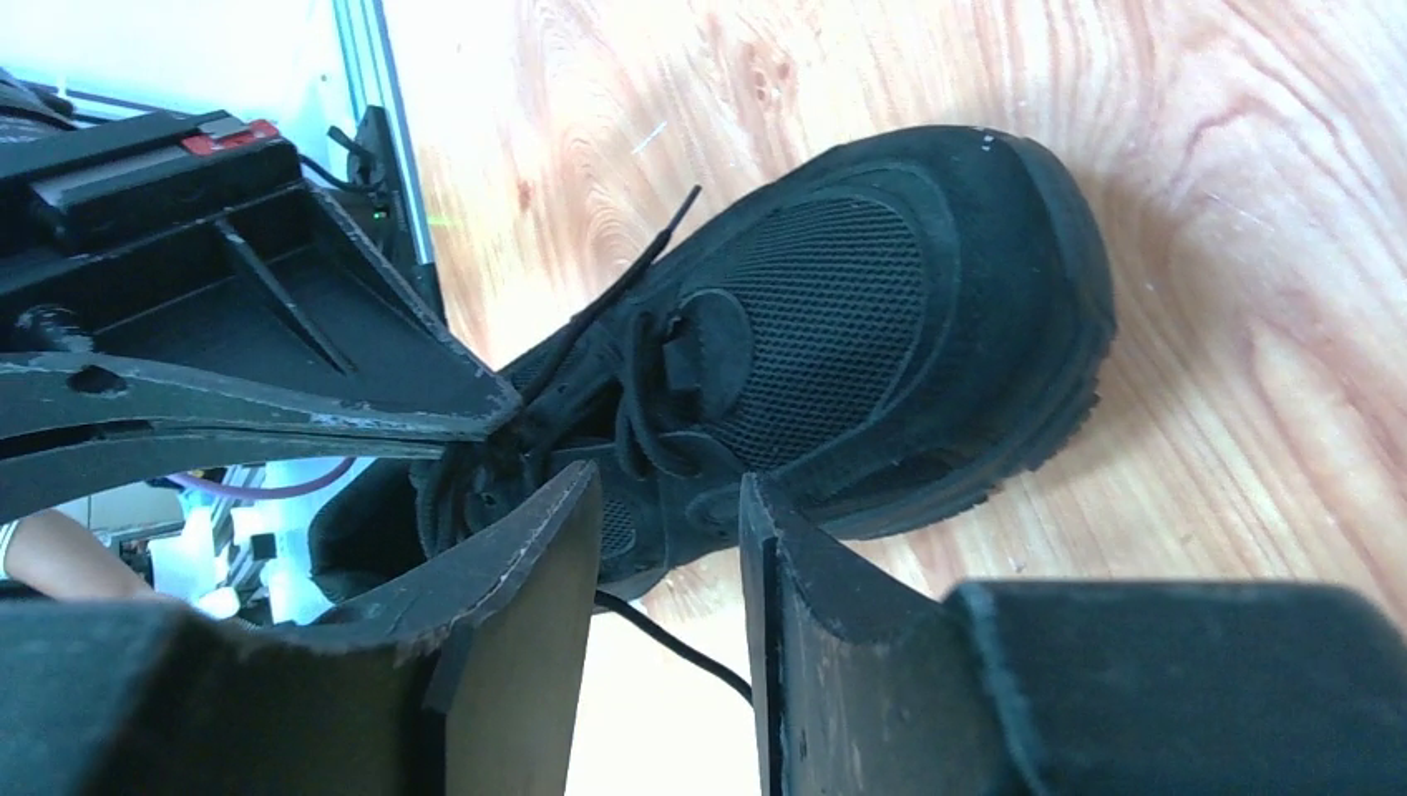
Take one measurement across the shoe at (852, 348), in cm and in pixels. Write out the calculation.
Actual size ≈ 18.0 cm
Endpoints: (422, 536), (1101, 241)
Size in pixels = √((1101 − 422)² + (536 − 241)²) = 740 px
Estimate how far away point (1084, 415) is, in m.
0.159
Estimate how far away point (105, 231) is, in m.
0.148
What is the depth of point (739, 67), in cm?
25.5
